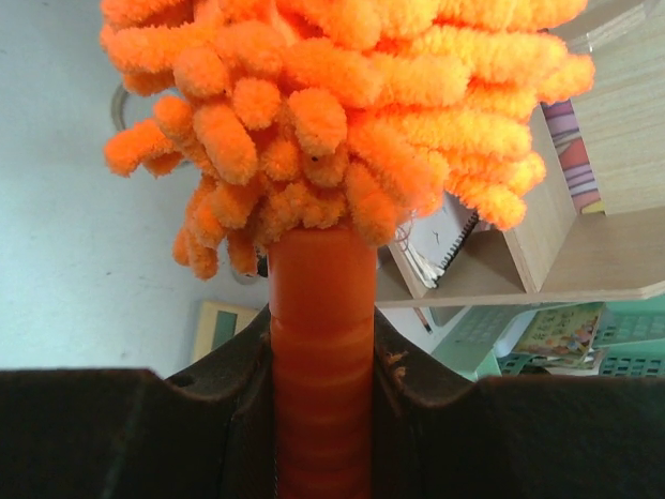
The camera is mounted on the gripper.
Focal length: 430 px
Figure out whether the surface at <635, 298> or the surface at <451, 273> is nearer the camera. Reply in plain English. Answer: It looks like the surface at <635, 298> is nearer.
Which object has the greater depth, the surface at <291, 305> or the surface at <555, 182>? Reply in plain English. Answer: the surface at <555, 182>
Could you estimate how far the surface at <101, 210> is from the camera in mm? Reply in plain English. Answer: 374mm, roughly.
